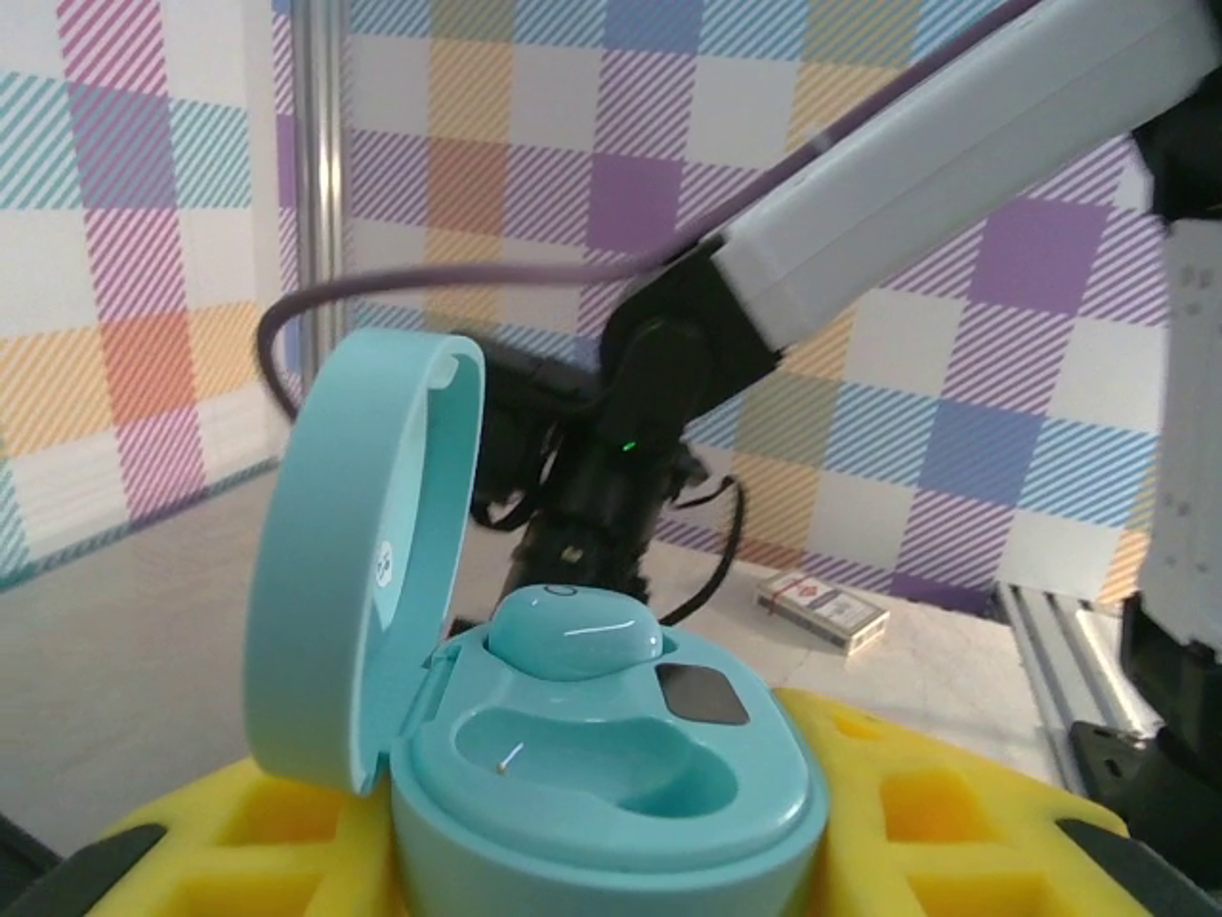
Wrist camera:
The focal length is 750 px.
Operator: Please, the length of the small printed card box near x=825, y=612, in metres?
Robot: My estimate is 0.094 metres.
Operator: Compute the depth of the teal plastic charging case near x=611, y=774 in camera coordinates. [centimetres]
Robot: Close to 6.3 centimetres.
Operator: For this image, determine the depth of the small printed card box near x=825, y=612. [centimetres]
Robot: About 58.2 centimetres from the camera.
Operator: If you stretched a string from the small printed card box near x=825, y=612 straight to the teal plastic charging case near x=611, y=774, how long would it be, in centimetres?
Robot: Best guess: 55.5 centimetres.
